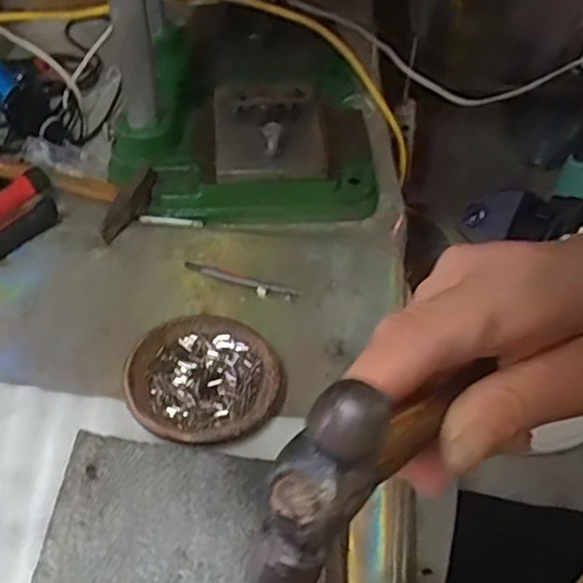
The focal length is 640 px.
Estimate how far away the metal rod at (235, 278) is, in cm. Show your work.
Edge pixels: (184, 267), (298, 296)
Physical size: about 9.8 cm
Size in the image = sqrt((298 - 184)^2 + (296 - 267)^2) = 118 px
Depth = focal length * physical size / size in the image = 640 * 9.8 / 118 = 53.2 cm
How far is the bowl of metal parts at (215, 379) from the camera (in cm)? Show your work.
Edge pixels: (123, 379), (286, 379)
Physical size: about 11.9 cm
Size in the image = 286 - 123 = 163 px
Depth = focal length * physical size / size in the image = 640 * 11.9 / 163 = 46.7 cm
